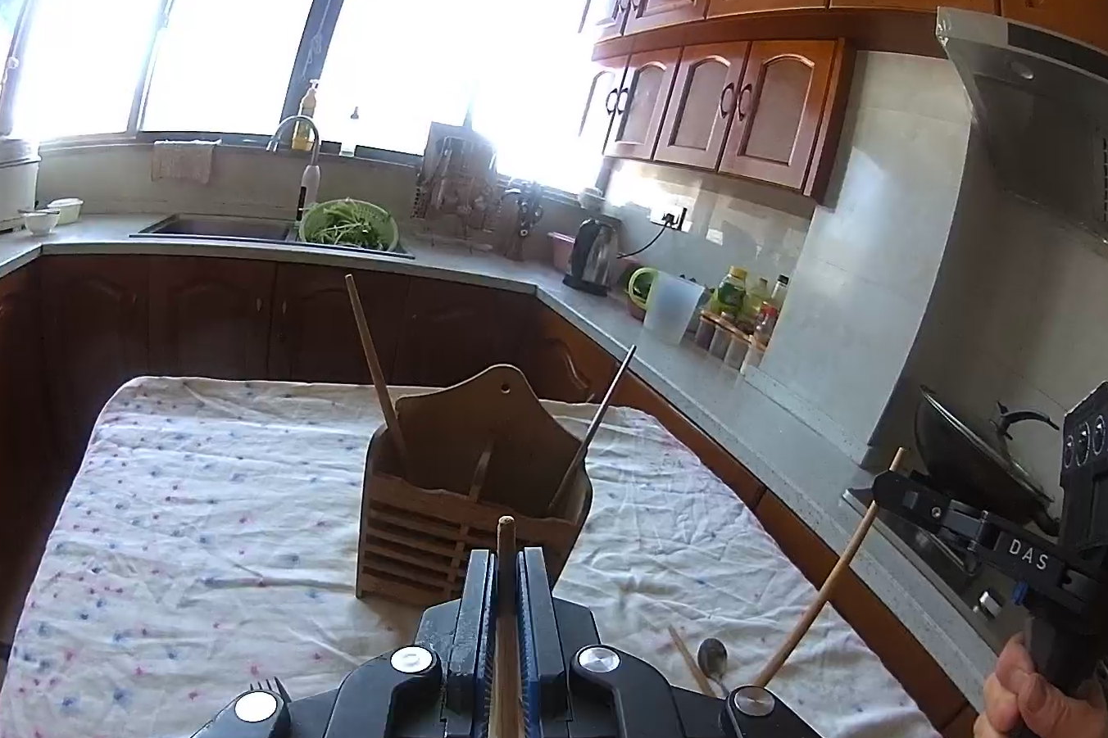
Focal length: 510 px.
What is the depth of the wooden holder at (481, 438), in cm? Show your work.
Physical span ≈ 15.0 cm
Opposite edges: (361, 505), (567, 466)
Span in pixels = √((567 - 361)² + (505 - 466)²) = 210 px
Distance = focal length · physical span / span in pixels = 510 · 15.0 / 210 = 36.4 cm
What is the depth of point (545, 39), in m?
1.622
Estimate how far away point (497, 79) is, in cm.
167.1
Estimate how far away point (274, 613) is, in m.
0.326
